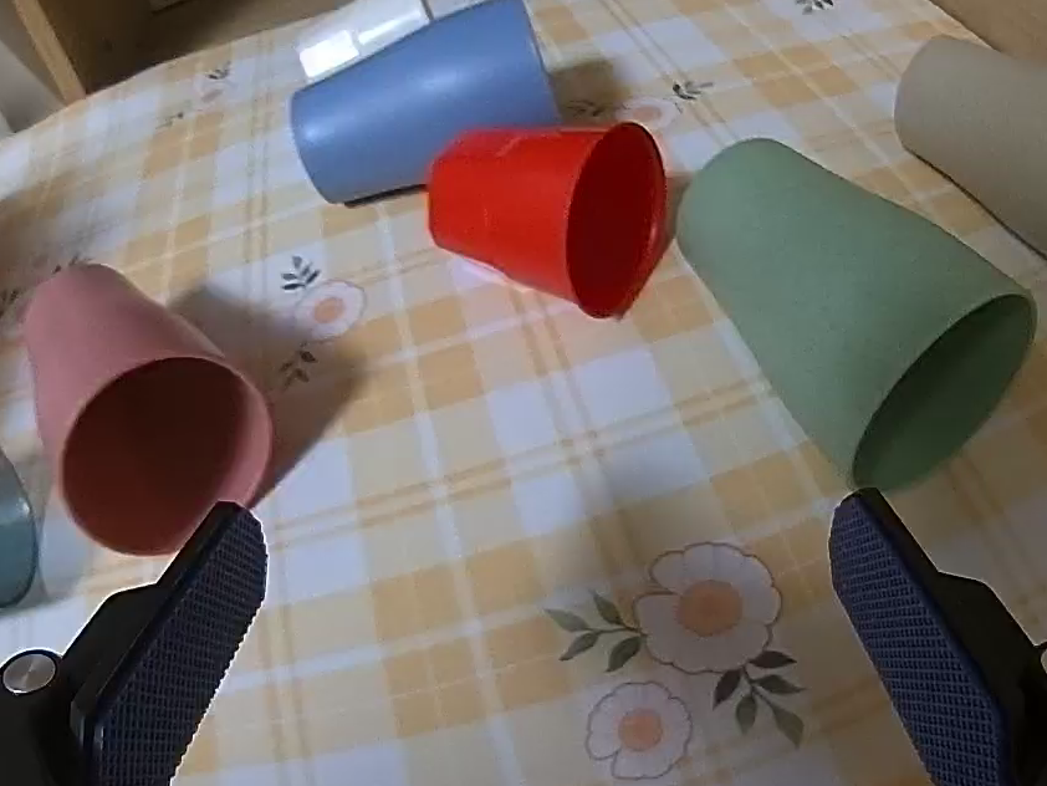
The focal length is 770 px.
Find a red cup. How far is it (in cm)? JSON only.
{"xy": [563, 209], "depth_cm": 22.9}
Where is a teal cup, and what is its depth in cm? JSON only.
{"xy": [888, 332], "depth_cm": 16.9}
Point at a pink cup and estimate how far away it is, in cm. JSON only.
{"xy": [156, 434], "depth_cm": 24.9}
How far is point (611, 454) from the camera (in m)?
0.231
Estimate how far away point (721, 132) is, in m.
0.329
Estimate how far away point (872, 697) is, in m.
0.169
